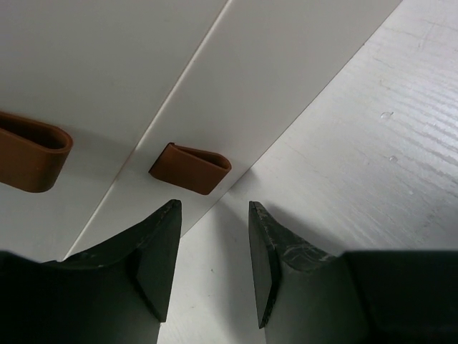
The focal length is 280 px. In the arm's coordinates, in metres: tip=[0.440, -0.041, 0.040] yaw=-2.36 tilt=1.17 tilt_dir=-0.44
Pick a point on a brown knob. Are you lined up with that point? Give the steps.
Brown knob: pixel (36, 147)
Going straight down, the gripper lands at: (213, 206)
Error right in the image ≈ 0.009 m (as if seen from straight overhead; perspective puts the point's pixel left of the landing spot)
Error up in the image ≈ 0.012 m
Image right, in the arm's axes = (cos(yaw), sin(yaw)) = (cos(-2.36), sin(-2.36)) = (-0.710, -0.704)
Image up, in the arm's axes = (-sin(yaw), cos(yaw)) = (0.704, -0.710)
Move = error right × image right + error up × image up = 0.009 × (-0.710, -0.704) + 0.012 × (0.704, -0.710) = (0.002, -0.015) m
New position = tip + move = (0.440, -0.041) + (0.002, -0.015) = (0.442, -0.056) m
Length of the move = √(0.002² + (-0.015)²) = 0.015 m
Lined up (within 0.02 m)? 0.015 < 0.02, so yes
